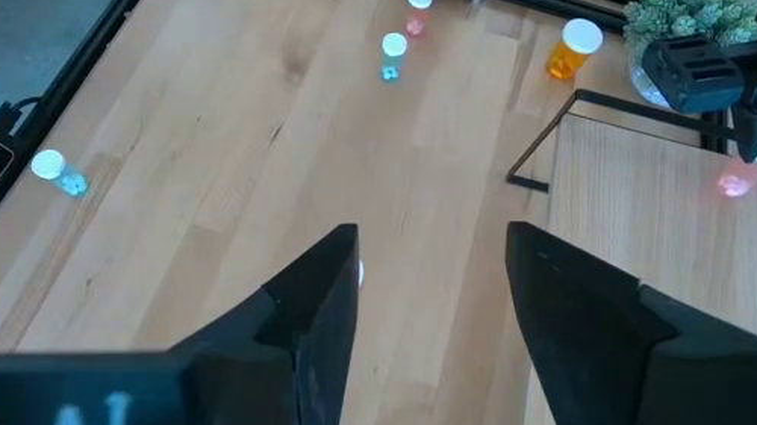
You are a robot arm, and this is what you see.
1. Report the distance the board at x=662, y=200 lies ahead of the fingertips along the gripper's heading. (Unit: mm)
259 mm
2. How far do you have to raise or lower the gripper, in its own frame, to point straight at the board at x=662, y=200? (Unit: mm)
down by 104 mm
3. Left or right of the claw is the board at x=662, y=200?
right
